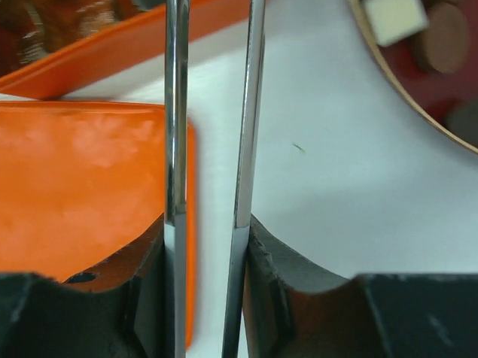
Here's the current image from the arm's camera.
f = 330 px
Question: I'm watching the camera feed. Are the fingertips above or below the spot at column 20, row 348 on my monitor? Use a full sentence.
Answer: The fingertips appear above the spot at column 20, row 348 in the photo.

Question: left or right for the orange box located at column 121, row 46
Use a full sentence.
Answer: In the photo, the orange box located at column 121, row 46 is found to the left of the gripper.

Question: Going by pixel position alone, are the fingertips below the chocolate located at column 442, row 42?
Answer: Yes.

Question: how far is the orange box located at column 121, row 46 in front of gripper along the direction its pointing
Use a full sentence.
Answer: Along the gripper's pointing direction, the orange box located at column 121, row 46 lies ahead of the fingertips by 3.4 in.

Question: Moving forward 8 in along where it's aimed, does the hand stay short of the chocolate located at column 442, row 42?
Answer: No.

